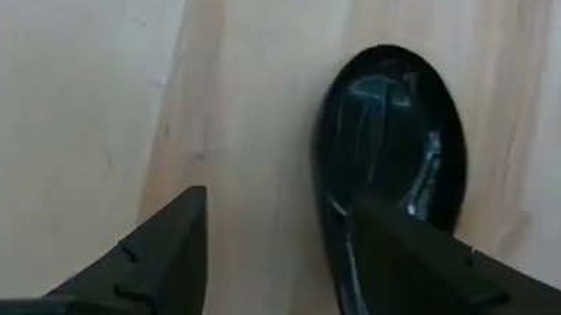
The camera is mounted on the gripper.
Okay, the point at (544,217) versus the point at (276,80): which one's closer to the camera?
the point at (276,80)
Give the 3D distance separating the point at (75,71) and the point at (42,9).
1.6 cm
How far back from the lens is the point at (109,61)?
10.7 cm
how far past the point at (42,9) is the point at (247,226), depth-wise
2.3 cm
Determine the distance from the point at (247,226) to the point at (252,114).
2.9 cm
how far away is the point at (75,71) from the camera in this shot
10.4 cm
Please verify whether the lens is less than 5 cm from the point at (252,114). Yes or no?
no
